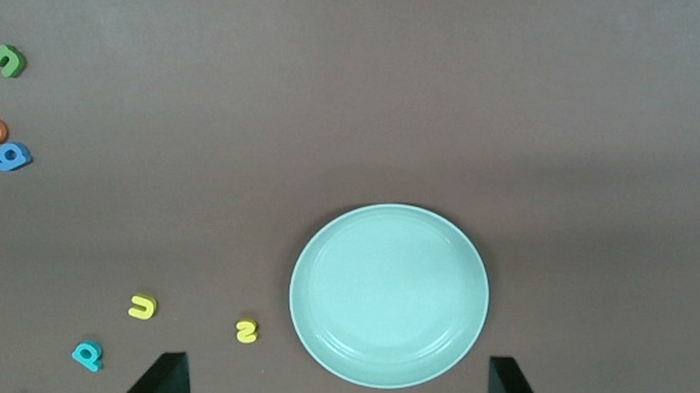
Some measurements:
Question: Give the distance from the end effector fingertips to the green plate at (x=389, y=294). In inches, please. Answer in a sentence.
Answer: The green plate at (x=389, y=294) is located 14.4 inches from the end effector's fingertips.

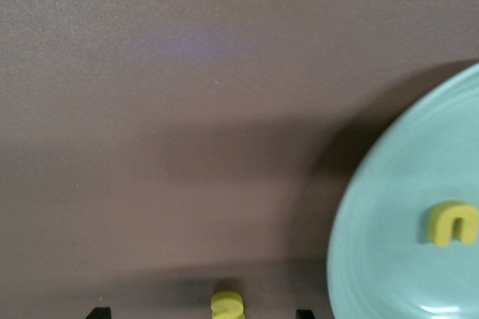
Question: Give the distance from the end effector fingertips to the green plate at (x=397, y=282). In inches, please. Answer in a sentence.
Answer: The green plate at (x=397, y=282) is located 4.5 inches from the end effector's fingertips.

